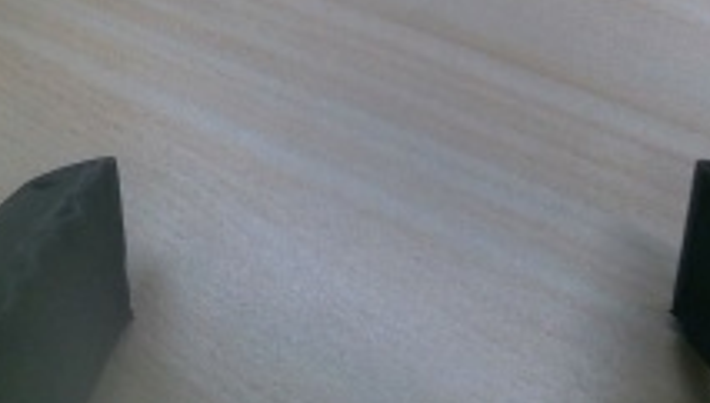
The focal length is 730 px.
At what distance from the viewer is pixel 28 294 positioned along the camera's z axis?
0.220ft

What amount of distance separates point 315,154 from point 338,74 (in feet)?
0.05

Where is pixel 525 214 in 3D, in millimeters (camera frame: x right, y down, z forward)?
(26, 2, 113)

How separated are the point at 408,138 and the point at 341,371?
0.04 m

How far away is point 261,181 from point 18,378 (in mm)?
54

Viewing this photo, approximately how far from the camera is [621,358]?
104 millimetres

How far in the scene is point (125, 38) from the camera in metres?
0.12

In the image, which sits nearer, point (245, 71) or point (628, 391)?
point (628, 391)

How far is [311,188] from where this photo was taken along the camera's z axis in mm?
114

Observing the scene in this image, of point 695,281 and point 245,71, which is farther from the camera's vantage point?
point 245,71

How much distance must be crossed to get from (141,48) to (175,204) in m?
0.03

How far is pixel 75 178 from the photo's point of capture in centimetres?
8.1

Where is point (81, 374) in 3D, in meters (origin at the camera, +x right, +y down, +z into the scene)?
(-0.030, 0.019, 0.080)

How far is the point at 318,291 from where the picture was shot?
107 mm

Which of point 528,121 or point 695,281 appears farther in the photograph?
point 528,121

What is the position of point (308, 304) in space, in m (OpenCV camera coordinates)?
(-0.007, 0.015, 0.106)

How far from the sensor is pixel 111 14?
0.417 feet

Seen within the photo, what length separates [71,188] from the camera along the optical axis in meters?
0.08

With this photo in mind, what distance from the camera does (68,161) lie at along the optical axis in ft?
0.38

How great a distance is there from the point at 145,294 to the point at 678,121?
0.09 meters
